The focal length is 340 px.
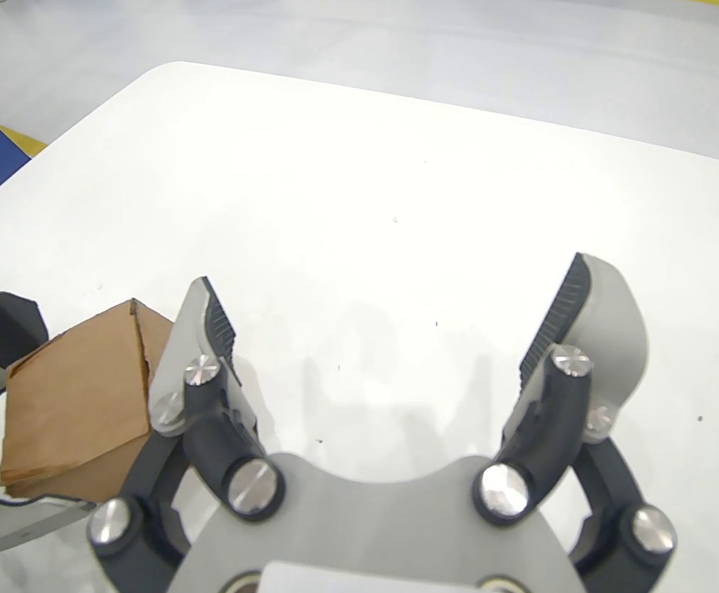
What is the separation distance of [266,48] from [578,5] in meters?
1.91

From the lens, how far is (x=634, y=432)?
0.20 meters

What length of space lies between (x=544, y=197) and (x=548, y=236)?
0.150 ft

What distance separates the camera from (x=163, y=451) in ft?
0.27

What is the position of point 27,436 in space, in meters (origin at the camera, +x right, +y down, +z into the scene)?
(-0.164, 0.070, 0.170)

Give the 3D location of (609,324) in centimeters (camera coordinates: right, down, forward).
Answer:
(5.8, 0.6, 7.5)

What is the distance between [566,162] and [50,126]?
8.823 feet

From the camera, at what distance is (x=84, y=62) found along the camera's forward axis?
2252 millimetres

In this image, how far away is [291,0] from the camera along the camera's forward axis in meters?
2.29

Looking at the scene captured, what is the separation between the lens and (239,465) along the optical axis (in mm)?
71

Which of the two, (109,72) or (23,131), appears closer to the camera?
(23,131)

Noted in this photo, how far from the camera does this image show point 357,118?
388mm

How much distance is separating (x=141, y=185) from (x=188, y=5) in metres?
3.39

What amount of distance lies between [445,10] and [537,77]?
93.0 cm

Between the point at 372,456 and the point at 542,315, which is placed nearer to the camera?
the point at 372,456

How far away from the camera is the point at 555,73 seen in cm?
143.9

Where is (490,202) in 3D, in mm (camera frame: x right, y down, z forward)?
(125, -87, 301)

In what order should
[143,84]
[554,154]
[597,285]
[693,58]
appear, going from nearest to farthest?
[597,285], [554,154], [143,84], [693,58]

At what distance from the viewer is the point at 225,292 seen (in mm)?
298

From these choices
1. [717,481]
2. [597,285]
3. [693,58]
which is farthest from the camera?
[693,58]

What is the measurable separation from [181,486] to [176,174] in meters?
0.32

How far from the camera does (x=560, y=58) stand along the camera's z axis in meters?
1.49
